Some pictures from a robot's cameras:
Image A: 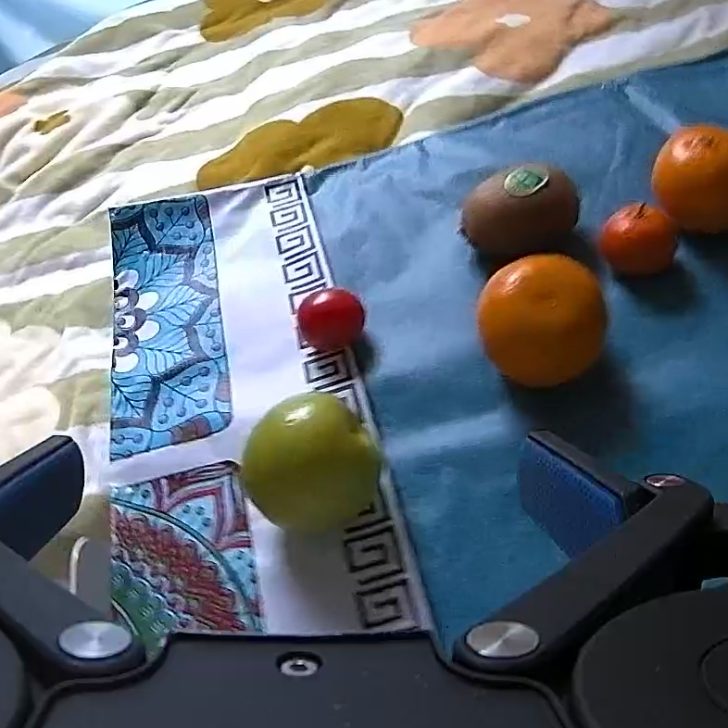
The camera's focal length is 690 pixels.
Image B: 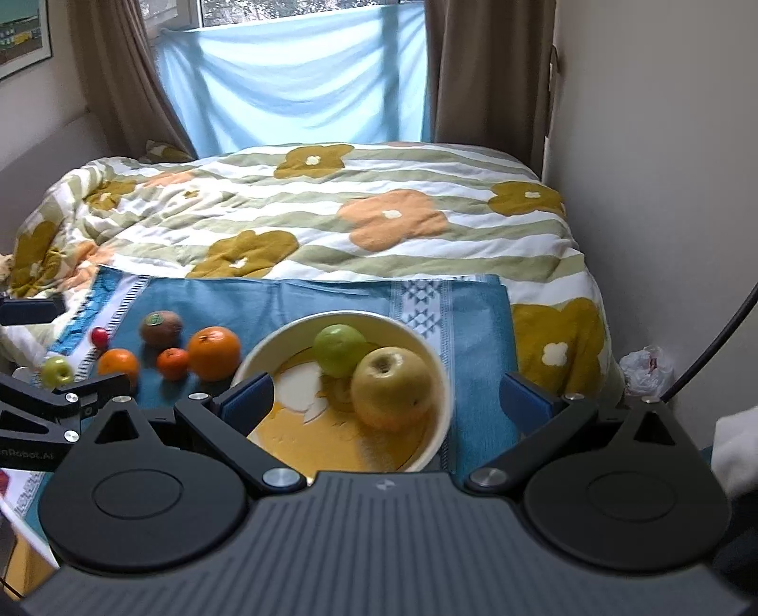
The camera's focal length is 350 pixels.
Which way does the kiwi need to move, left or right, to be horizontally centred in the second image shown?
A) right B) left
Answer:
A
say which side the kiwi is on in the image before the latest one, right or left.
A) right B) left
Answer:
A
